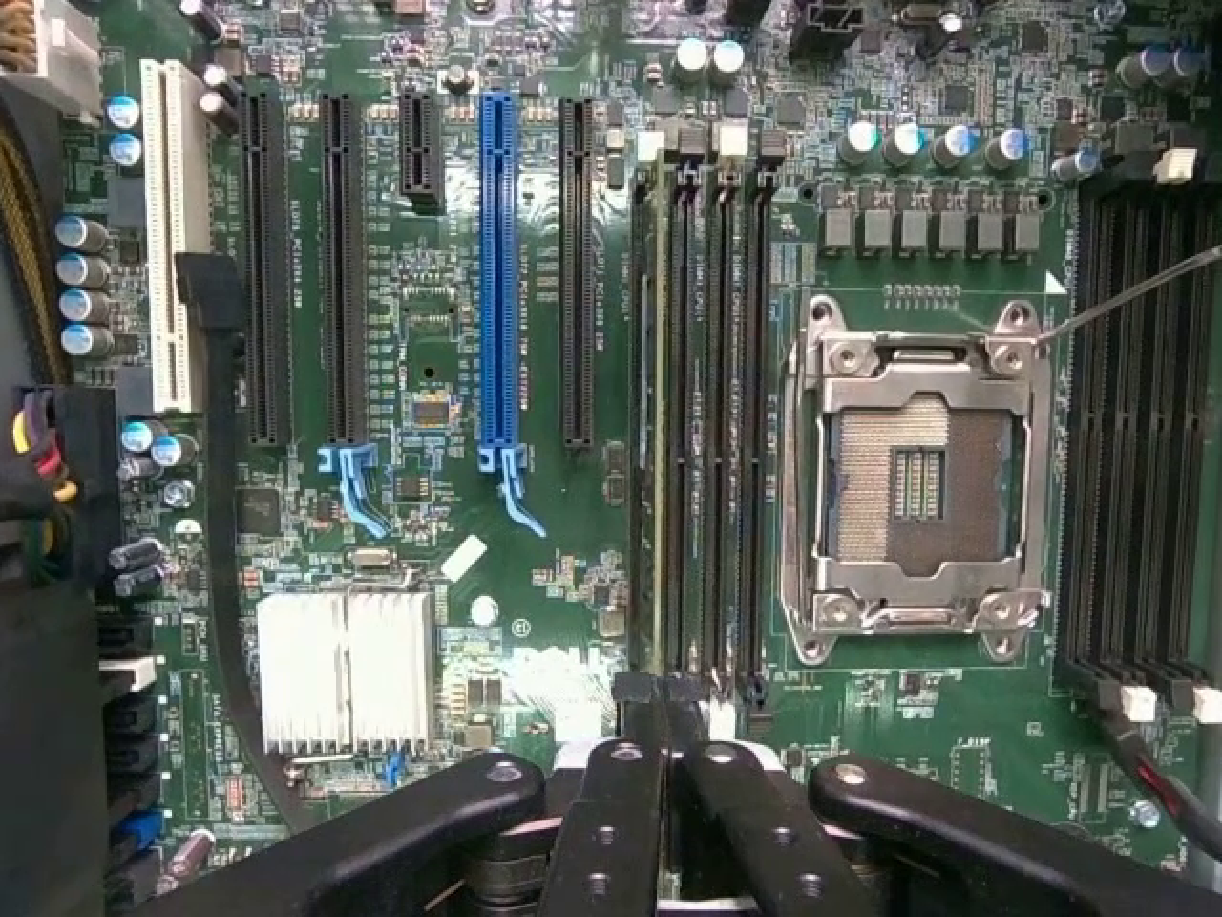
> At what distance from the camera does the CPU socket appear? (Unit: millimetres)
Approx. 209 millimetres
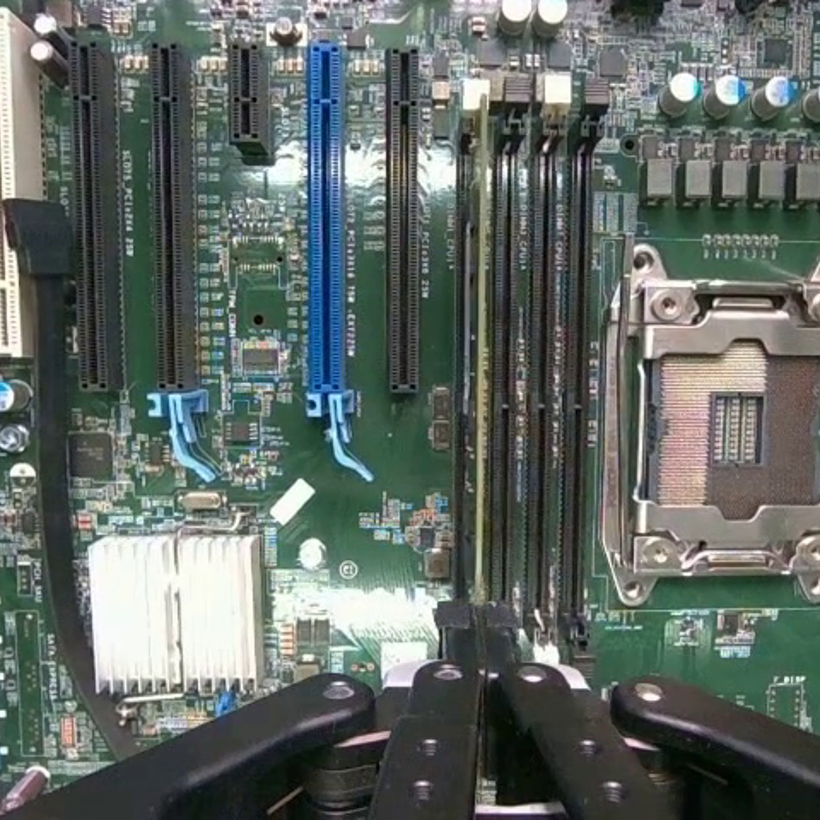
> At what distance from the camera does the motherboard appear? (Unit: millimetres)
Approx. 188 millimetres
